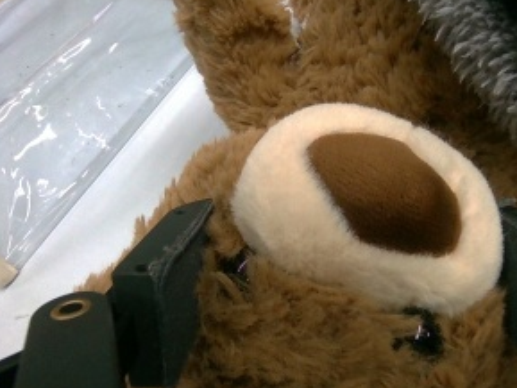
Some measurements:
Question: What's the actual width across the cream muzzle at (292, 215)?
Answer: Side to side, the width of the cream muzzle at (292, 215) is about 1.5 inches.

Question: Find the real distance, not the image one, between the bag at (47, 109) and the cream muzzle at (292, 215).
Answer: Between the bag at (47, 109) and the cream muzzle at (292, 215), the distance is 10.1 inches.

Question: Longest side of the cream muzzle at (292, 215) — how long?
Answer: Physically, the cream muzzle at (292, 215) is about 2.2 inches in length.

